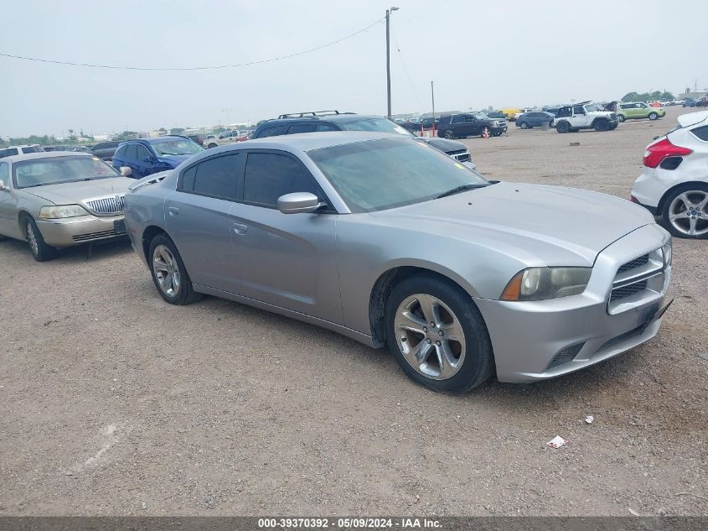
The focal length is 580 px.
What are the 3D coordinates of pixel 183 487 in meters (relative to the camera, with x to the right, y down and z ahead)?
(-0.87, 1.13, 2.97)

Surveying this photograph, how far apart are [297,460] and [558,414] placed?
1.50 meters

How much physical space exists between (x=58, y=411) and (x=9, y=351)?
1593mm

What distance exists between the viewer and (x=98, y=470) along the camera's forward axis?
320 centimetres

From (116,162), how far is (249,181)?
1075 centimetres

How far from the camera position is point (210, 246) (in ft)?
16.7

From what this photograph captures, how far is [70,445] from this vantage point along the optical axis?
349 centimetres

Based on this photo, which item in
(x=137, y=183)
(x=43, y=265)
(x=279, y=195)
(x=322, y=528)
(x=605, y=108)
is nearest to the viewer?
(x=322, y=528)

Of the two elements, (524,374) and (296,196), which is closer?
(524,374)

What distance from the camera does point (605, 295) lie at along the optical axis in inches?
125

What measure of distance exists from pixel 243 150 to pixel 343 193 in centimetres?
132

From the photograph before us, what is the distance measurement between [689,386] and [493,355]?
1.22 m

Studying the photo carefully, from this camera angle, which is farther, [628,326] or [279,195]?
[279,195]

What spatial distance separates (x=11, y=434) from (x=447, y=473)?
2.74m

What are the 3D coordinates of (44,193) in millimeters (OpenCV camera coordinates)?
(-4515, -1052, 8508)

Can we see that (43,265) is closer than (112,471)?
No

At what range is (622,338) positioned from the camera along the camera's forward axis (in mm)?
3424

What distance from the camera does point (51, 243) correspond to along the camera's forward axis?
8.27m

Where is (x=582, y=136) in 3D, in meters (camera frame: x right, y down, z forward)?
(12.29, -6.93, 31.30)

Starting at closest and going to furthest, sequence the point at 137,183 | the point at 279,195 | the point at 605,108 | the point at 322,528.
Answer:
1. the point at 322,528
2. the point at 279,195
3. the point at 137,183
4. the point at 605,108

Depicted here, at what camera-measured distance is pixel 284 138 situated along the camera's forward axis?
197 inches

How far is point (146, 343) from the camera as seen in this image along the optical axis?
4.98 meters

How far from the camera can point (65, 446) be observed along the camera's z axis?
348 cm
